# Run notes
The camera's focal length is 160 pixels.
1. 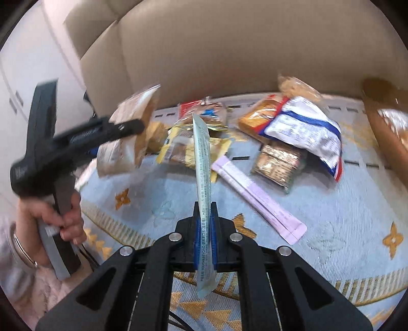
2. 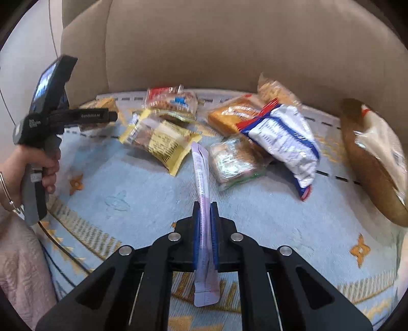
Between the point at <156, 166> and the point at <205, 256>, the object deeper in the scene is the point at <156, 166>.
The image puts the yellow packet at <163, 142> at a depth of 18cm.
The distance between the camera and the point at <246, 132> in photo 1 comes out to 24cm.
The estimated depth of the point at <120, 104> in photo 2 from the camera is 31cm.
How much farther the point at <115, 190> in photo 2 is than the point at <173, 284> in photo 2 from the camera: 7cm.
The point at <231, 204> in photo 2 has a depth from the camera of 16cm.
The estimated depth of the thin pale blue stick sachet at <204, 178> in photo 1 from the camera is 10cm.
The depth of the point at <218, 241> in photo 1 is 8cm.
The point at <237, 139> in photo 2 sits 19cm from the camera.
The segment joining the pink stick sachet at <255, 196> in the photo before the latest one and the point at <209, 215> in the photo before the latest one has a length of 9cm.
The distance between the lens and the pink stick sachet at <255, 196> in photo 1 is 17cm.
